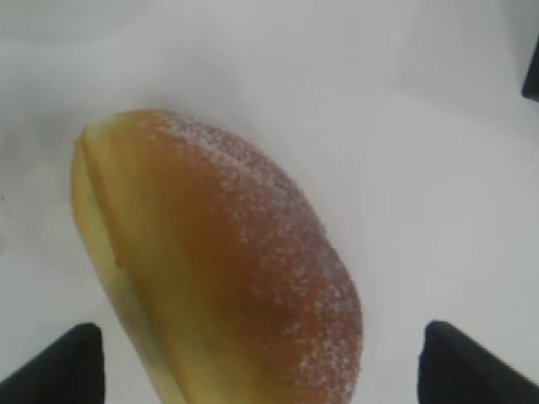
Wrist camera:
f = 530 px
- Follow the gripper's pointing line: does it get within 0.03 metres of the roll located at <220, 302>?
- Yes.
